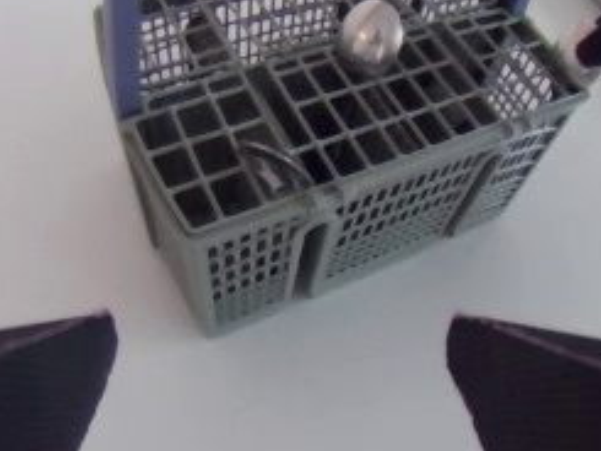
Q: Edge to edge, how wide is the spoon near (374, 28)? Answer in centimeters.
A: Around 3.3 centimeters.
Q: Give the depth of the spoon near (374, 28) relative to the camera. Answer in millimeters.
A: Around 231 millimeters.
